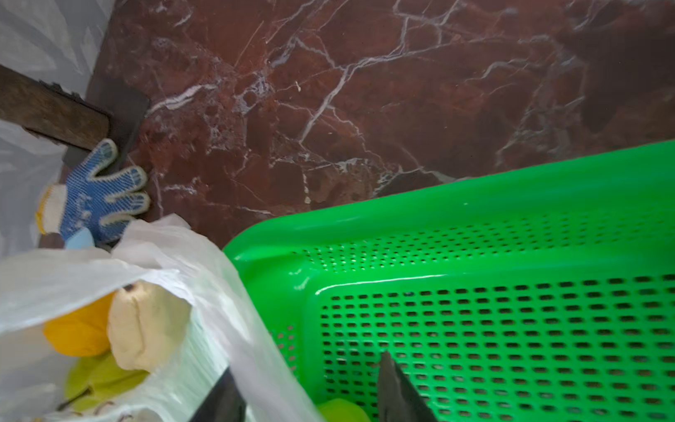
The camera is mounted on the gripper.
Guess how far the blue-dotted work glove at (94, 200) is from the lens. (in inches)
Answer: 13.9
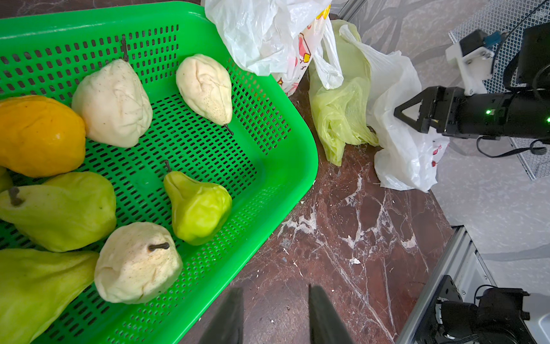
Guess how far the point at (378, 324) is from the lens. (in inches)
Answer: 15.1
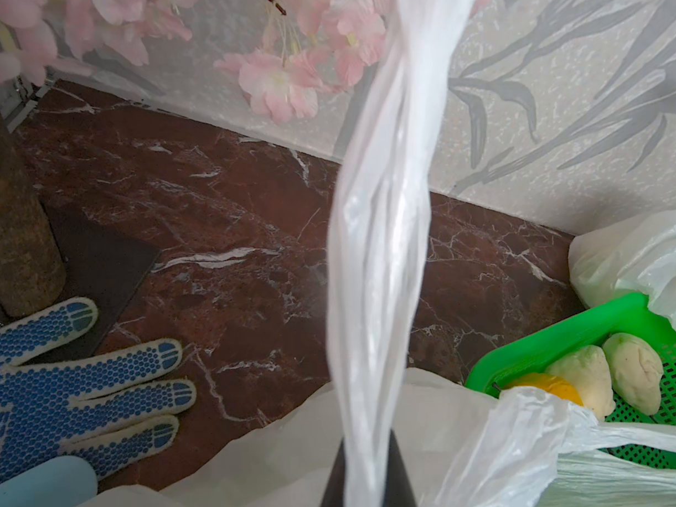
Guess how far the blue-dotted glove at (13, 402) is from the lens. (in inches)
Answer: 11.4
